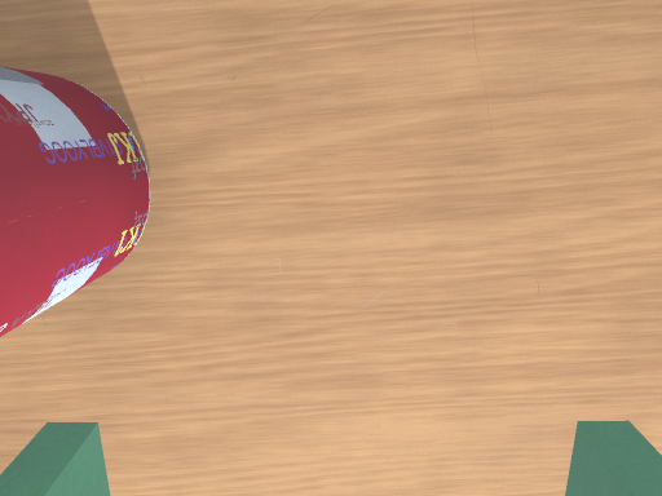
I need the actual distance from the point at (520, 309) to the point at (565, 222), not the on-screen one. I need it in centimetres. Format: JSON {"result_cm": 3.5}
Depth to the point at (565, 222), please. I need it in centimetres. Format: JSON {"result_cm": 16.7}
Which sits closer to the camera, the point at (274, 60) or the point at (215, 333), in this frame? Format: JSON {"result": "point at (274, 60)"}
